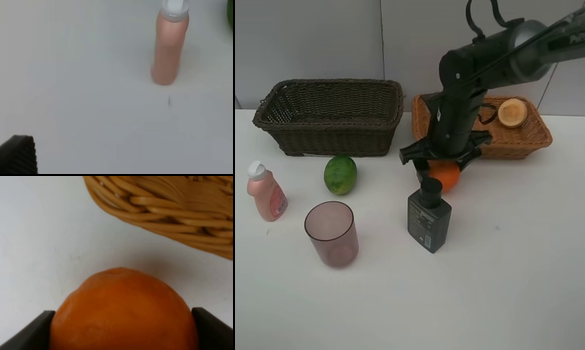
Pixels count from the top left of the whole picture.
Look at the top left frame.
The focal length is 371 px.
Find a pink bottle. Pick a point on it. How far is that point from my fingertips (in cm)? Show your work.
Where the fingertips would meet: pixel (157, 145), depth ≈ 12.4 cm
Pink bottle: pixel (169, 46), depth ≈ 37.4 cm
Forward = object depth − fingertip depth = 37.4 − 12.4 = 25.0 cm
Right of the fingertips ≈ 1.9 cm
Down from the fingertips ≈ -3.8 cm
Straight-line distance = √(forward² + right² + down²) = √(25.0² + 1.9² + (-3.8)²) = 25.4 cm
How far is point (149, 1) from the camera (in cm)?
51.3
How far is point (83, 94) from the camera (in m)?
0.420
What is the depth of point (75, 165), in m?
0.372
